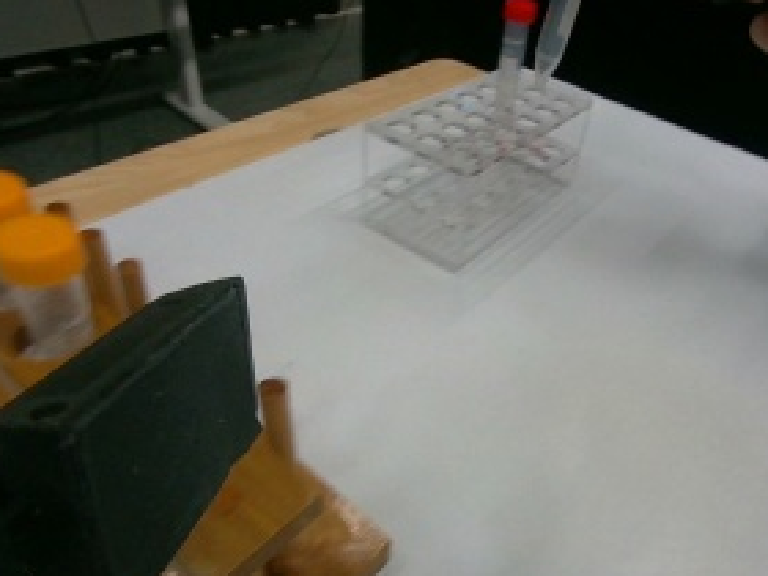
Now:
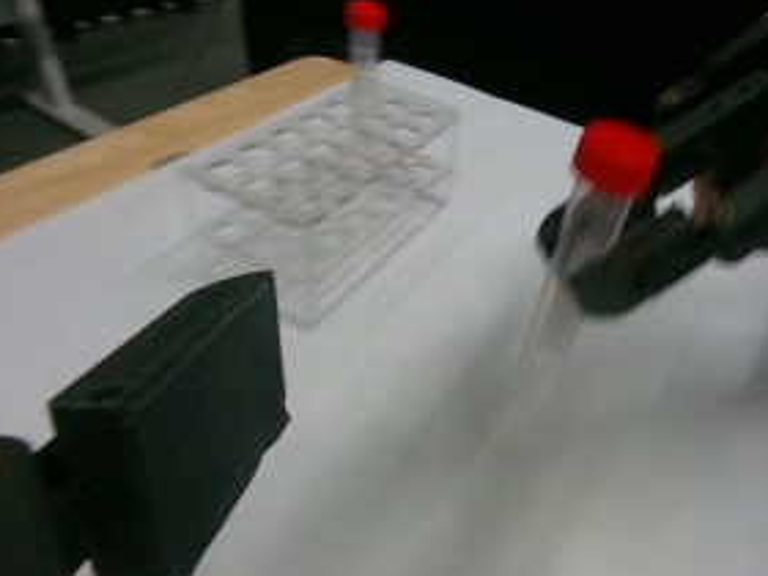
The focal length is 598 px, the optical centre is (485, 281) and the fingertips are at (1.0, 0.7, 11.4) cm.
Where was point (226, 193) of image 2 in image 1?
[402, 145]
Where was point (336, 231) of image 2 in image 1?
[482, 192]
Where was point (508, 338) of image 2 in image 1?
[624, 299]
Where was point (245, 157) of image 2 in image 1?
[415, 120]
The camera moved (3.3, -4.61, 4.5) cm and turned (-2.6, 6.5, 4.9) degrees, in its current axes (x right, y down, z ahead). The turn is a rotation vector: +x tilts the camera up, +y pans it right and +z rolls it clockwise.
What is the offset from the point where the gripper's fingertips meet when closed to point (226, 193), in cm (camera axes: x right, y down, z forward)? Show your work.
In image 1: (402, 145)
Lens distortion: small
Without the rotation = (402, 145) rotated by (2.6, -6.5, -4.9) degrees = (317, 123)
Disparity in x = 317 - 226 = 91 px
Pixels from centre = 317 - 485 = -168 px
Depth = (focal length × move right - pixels from centre × move ahead) / disparity = (598 × 3.3 - (-168) × 4.5) / 91 = (1973.4 - (-756)) / 91 = 2729.4 / 91 = 30.0 cm
Right of the camera = (x - centre x) × depth / focal length = (226 - 485) × 30.0 / 598 = -13.0 cm
Down from the camera = (y - centre y) × depth / focal length = (193 - 281) × 30.0 / 598 = -4.4 cm
Offset = (right, down, depth) - fingertips = (-13.0, -4.4, 30.0) - (1.0, 0.7, 11.4) = (-14.0, -5.1, 18.6) cm
If I closed now, would that point be between the fingertips? no
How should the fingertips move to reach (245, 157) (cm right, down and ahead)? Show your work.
In image 1: (415, 120)
Lens distortion: small
Without the rotation = (415, 120) rotated by (2.6, -6.5, -4.9) degrees = (328, 96)
Disparity in x = 328 - 245 = 83 px
Pixels from centre = 328 - 485 = -157 px
Depth = (focal length × move right - pixels from centre × move ahead) / disparity = (598 × 3.3 - (-157) × 4.5) / 83 = (1973.4 - (-706.5)) / 83 = 2679.9 / 83 = 32.3 cm
Right of the camera = (x - centre x) × depth / focal length = (245 - 485) × 32.3 / 598 = -13.0 cm
Down from the camera = (y - centre y) × depth / focal length = (157 - 281) × 32.3 / 598 = -6.7 cm
Offset = (right, down, depth) - fingertips = (-13.0, -6.7, 32.3) - (1.0, 0.7, 11.4) = (-14.0, -7.4, 20.9) cm
If I closed now, would that point be between the fingertips? no
